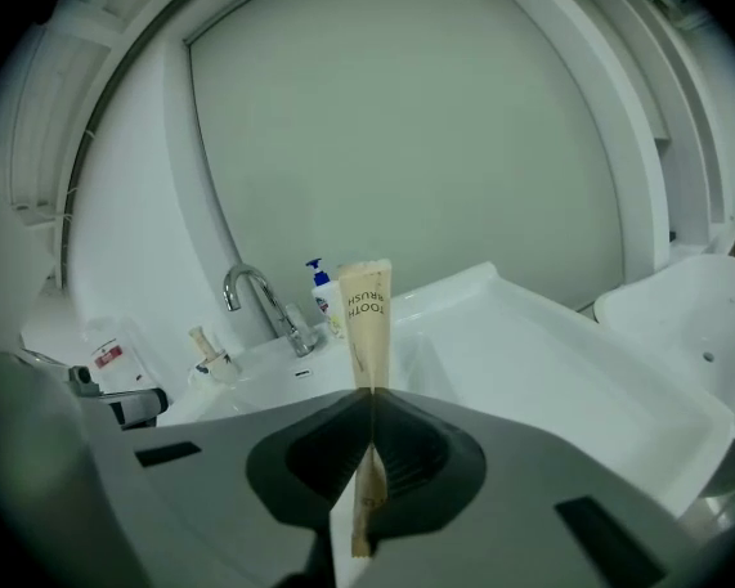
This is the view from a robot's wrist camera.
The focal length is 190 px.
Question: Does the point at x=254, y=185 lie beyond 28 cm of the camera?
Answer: Yes

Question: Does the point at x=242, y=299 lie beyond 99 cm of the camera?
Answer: No

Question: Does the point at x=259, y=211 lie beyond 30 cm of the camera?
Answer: Yes

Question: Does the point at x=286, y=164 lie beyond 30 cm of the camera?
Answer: Yes

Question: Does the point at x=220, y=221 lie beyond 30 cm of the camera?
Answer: Yes

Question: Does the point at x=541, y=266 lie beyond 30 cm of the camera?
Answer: Yes

